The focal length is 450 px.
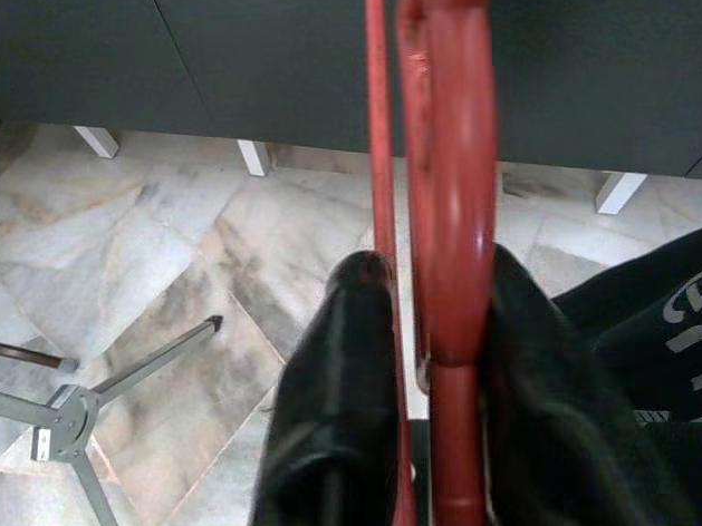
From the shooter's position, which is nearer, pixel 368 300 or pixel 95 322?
pixel 368 300

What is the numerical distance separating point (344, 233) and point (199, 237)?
1.052 ft

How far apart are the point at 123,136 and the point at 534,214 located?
3.367 feet

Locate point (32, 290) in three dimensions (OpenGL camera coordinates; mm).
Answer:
(-685, -59, -966)

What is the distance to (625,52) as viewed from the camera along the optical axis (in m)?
0.51

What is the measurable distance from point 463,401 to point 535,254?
90.7 cm

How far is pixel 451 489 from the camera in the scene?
65 mm

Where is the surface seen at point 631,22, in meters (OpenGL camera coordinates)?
(0.303, 0.260, -0.483)

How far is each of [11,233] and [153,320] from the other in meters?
0.46

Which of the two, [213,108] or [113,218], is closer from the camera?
[213,108]

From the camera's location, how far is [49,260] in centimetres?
100.0

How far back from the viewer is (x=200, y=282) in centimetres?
93.9

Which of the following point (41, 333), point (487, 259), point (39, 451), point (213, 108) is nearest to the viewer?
point (487, 259)

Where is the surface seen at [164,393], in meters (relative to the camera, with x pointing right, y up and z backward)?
(-0.347, -0.244, -0.840)

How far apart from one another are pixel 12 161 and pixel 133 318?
0.62 m

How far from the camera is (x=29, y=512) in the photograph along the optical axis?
0.77 m

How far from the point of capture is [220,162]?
1.09m

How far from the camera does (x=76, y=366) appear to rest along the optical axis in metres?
0.88

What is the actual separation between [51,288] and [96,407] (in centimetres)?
51.9

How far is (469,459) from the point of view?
0.07 m

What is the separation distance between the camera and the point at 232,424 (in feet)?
2.64

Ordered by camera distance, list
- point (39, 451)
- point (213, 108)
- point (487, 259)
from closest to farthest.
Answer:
1. point (487, 259)
2. point (39, 451)
3. point (213, 108)

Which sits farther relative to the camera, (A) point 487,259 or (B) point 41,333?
(B) point 41,333
